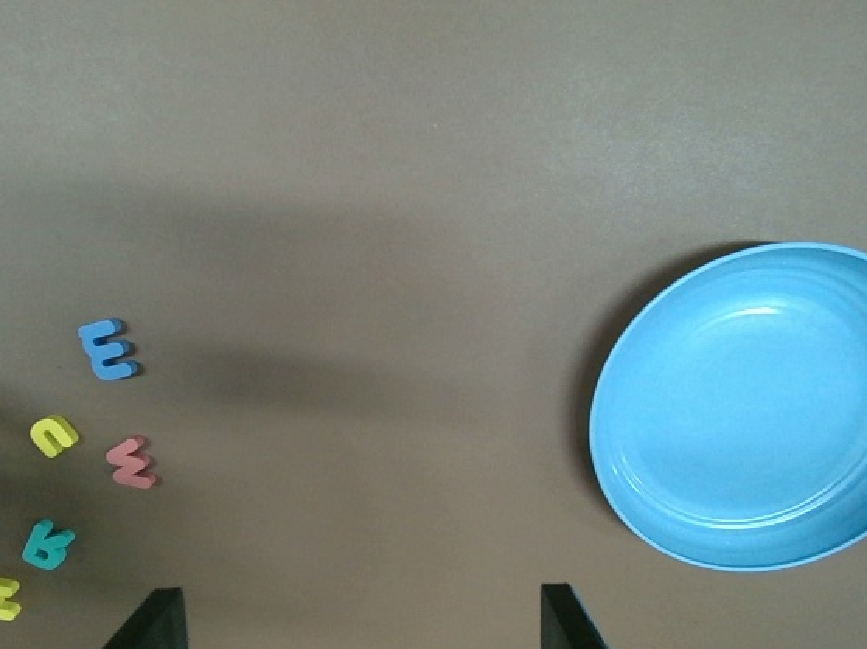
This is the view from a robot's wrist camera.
Could you tell me how far to the left or right the sky blue plate near (745, 412) is from the fingers? Tell me briefly. -> 21.5cm right or so.
In gripper-forward terms, how far away is the sky blue plate near (745, 412) from the tips? Tell me briefly. -> Roughly 19.3cm.
